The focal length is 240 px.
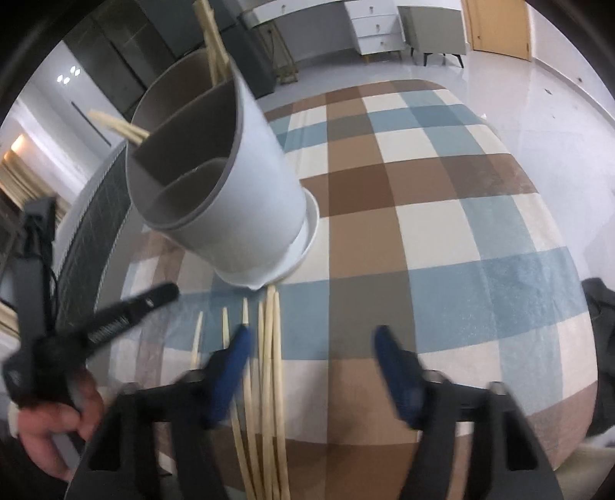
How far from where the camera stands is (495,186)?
0.569 feet

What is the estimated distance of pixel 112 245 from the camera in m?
0.612

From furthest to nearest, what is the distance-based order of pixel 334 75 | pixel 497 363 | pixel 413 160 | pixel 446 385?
pixel 334 75 > pixel 413 160 > pixel 497 363 > pixel 446 385

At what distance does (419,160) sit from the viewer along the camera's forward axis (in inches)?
8.48

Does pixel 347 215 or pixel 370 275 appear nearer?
pixel 370 275

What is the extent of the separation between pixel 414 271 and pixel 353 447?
13.7 cm

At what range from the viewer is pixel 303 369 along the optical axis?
0.164 metres

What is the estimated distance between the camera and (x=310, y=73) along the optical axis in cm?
138.2

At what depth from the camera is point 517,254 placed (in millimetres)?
142

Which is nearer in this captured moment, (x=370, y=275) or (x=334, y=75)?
(x=370, y=275)

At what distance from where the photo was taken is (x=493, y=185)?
0.174 metres

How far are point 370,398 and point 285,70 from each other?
222.3 centimetres

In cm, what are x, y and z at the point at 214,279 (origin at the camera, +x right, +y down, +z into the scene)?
(-10.4, 1.2, 23.3)

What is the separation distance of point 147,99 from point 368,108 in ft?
0.970

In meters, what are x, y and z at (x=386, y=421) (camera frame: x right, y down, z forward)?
(0.048, 0.103, 0.129)

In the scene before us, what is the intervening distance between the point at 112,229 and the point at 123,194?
0.155 m

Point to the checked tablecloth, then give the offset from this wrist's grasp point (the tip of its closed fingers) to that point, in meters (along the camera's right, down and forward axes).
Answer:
(422, 216), offset (0.093, -0.080, 0.058)

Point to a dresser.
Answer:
(377,27)

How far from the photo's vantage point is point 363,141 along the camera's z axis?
256 millimetres

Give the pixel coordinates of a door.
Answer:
(499, 27)
